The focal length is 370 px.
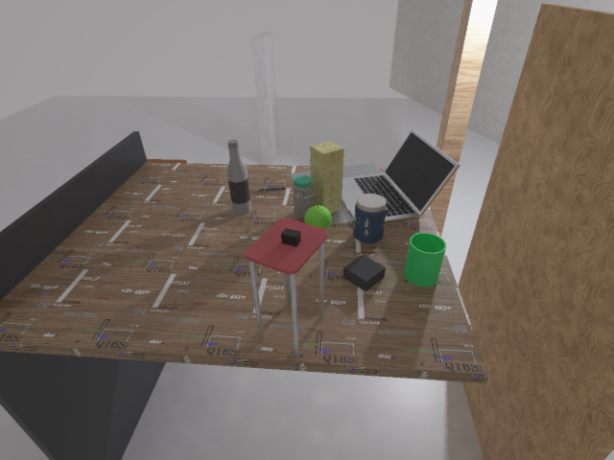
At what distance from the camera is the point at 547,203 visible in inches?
40.73

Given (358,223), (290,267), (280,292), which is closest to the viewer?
(290,267)

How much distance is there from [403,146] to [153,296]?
3.081 ft

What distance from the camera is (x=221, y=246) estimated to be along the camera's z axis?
103.6 centimetres

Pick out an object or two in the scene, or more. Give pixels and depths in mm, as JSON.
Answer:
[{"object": "block", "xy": [291, 237], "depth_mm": 645}, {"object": "laptop", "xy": [405, 180], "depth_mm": 1238}, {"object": "box", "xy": [364, 272], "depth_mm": 887}]

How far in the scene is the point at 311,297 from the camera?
0.87 metres

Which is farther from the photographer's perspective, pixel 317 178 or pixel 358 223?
pixel 317 178

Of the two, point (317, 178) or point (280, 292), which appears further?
point (317, 178)

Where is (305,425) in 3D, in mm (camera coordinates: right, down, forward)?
(-6, 794, 1507)

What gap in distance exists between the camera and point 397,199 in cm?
120.6

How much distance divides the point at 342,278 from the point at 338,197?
0.32 meters

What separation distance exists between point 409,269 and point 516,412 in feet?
2.25

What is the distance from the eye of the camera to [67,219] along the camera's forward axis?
1.08 metres

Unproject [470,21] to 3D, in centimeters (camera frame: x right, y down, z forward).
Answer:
(80.2, -102.3, 181.6)

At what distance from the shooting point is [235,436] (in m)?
1.47

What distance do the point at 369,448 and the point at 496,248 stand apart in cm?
90.1

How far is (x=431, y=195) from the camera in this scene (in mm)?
1109

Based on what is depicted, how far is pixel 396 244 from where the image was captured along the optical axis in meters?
1.03
